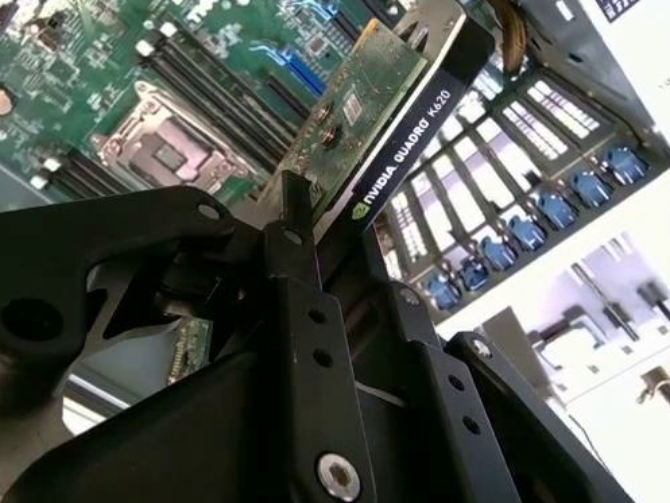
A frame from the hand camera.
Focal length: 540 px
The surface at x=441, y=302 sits 32.3 centimetres from the camera.
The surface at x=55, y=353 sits 6.4 centimetres from the camera.
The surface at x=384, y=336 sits 11.3 centimetres from the camera.
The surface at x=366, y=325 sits 12.2 centimetres from the camera.
